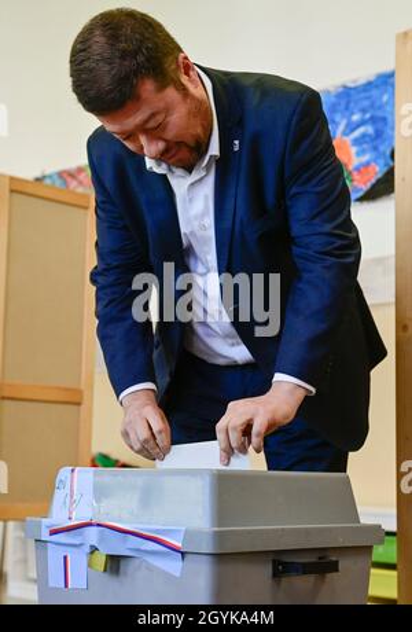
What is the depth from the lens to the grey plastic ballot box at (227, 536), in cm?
103.5
